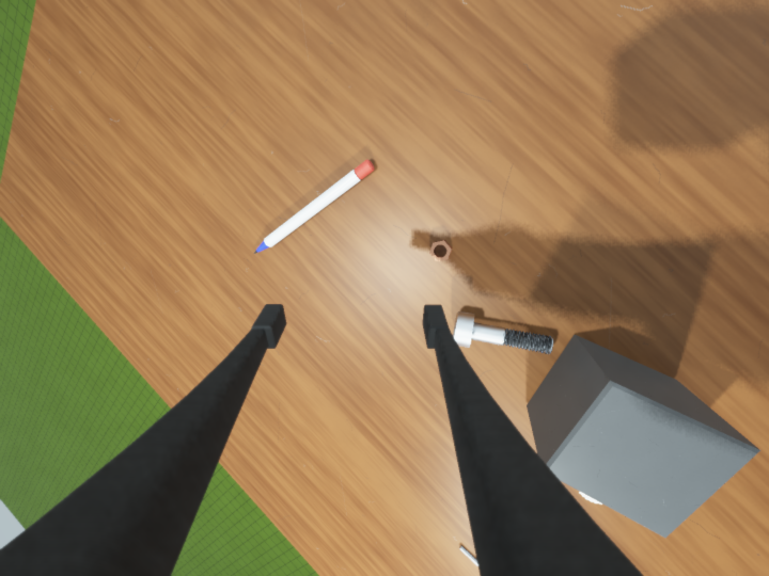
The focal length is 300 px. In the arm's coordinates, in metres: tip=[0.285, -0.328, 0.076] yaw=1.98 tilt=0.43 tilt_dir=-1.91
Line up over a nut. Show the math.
Nut: pixel (434, 251)
Going straight down, the gripper lands at: (413, 269)
Offset right in the picture: about 0.015 m
Offset up in the picture: about 0.013 m
Picture right, in the arm's axes = (cos(yaw), sin(yaw)) = (cos(1.98), sin(1.98)) = (-0.398, 0.917)
Picture up, in the arm's axes = (-sin(yaw), cos(yaw)) = (-0.917, -0.398)
Move = offset right * picture right + offset up * picture up = 0.015 * (-0.398, 0.917) + 0.013 * (-0.917, -0.398) = (-0.018, 0.009) m
New position = tip + move = (0.285, -0.328) + (-0.018, 0.009) = (0.267, -0.319) m
Length of the move = sqrt((-0.018)^2 + 0.009^2) = 0.02012 m
Lined up to begin with (within 0.02 m)? 0.02012 >= 0.02, so no
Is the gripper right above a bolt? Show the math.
Bolt: pixel (498, 335)
Going straight down, the gripper lands at: (413, 269)
Offset right in the picture: about 0.059 m
Offset up in the picture: about -0.037 m
Picture right, in the arm's axes = (cos(yaw), sin(yaw)) = (cos(1.98), sin(1.98)) = (-0.398, 0.917)
Picture up, in the arm's axes = (-sin(yaw), cos(yaw)) = (-0.917, -0.398)
Move = offset right * picture right + offset up * picture up = 0.059 * (-0.398, 0.917) + (-0.037) * (-0.917, -0.398) = (0.010, 0.069) m
New position = tip + move = (0.285, -0.328) + (0.010, 0.069) = (0.295, -0.259) m
Length of the move = sqrt(0.010^2 + 0.069^2) = 0.070 m
Lined up (within 0.02 m)? 0.070 >= 0.02, so no
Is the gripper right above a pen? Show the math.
Pen: pixel (318, 204)
Going straight down, the gripper lands at: (413, 269)
Offset right in the picture: about -0.069 m
Offset up in the picture: about 0.044 m
Picture right, in the arm's axes = (cos(yaw), sin(yaw)) = (cos(1.98), sin(1.98)) = (-0.398, 0.917)
Picture up, in the arm's axes = (-sin(yaw), cos(yaw)) = (-0.917, -0.398)
Move = offset right * picture right + offset up * picture up = -0.069 * (-0.398, 0.917) + 0.044 * (-0.917, -0.398) = (-0.013, -0.081) m
New position = tip + move = (0.285, -0.328) + (-0.013, -0.081) = (0.272, -0.409) m
Length of the move = sqrt((-0.013)^2 + (-0.081)^2) = 0.082 m
Lined up (within 0.02 m)? 0.082 >= 0.02, so no
